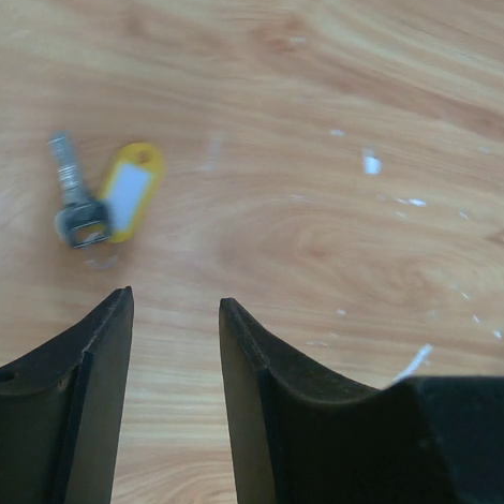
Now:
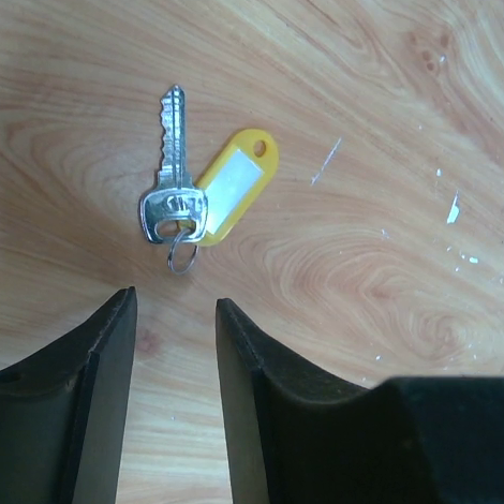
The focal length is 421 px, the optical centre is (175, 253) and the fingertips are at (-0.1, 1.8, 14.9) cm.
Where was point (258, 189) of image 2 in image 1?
[154, 188]
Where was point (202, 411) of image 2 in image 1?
[168, 380]
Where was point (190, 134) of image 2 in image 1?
[81, 161]
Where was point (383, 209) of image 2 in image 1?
[288, 177]
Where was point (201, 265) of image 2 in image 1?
[122, 257]
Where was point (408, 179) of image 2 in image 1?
[305, 146]
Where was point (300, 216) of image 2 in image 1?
[204, 200]
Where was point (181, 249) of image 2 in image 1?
[100, 248]
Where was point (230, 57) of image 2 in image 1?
[93, 97]
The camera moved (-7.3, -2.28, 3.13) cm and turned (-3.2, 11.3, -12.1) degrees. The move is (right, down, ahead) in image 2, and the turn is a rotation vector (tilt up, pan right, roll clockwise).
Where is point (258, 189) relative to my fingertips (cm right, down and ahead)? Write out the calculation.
Same point in image 1: (154, 188)
Lens distortion: small
With the camera's turn undone = (154, 188) rotated by (3.2, -11.3, 12.1) degrees = (86, 150)
Parallax in x = 86 - 258 = -172 px
Pixels from centre = 86 - 175 = -89 px
Depth = (focal length · move right - pixels from centre · move ahead) / parallax = (421 · (-7.3) - (-89) · 3.13) / (-172) = (-3073.3 - (-278.57)) / (-172) = -2794.73 / (-172) = 16.2 cm
Right of the camera = (x - centre x) · depth / focal length = (258 - 175) · 16.2 / 421 = 3.2 cm
Down from the camera = (y - centre y) · depth / focal length = (189 - 253) · 16.2 / 421 = -2.5 cm
From the fingertips = (right, down, depth) - fingertips = (3.2, -2.5, 16.2) - (-0.1, 1.8, 14.9) = (3.3, -4.3, 1.3) cm
Between the fingers? no
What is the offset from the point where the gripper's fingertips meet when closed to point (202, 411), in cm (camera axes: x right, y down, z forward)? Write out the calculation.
Same point in image 1: (168, 380)
Lens distortion: small
With the camera's turn undone = (168, 380) rotated by (3.2, -11.3, 12.1) degrees = (60, 345)
Parallax in x = 60 - 202 = -142 px
Pixels from centre = 60 - 175 = -115 px
Depth = (focal length · move right - pixels from centre · move ahead) / parallax = (421 · (-7.3) - (-115) · 3.13) / (-142) = (-3073.3 - (-359.95)) / (-142) = -2713.35 / (-142) = 19.1 cm
Right of the camera = (x - centre x) · depth / focal length = (202 - 175) · 19.1 / 421 = 1.2 cm
Down from the camera = (y - centre y) · depth / focal length = (411 - 253) · 19.1 / 421 = 7.2 cm
From the fingertips = (right, down, depth) - fingertips = (1.2, 7.2, 19.1) - (-0.1, 1.8, 14.9) = (1.3, 5.4, 4.2) cm
Between the fingers? no
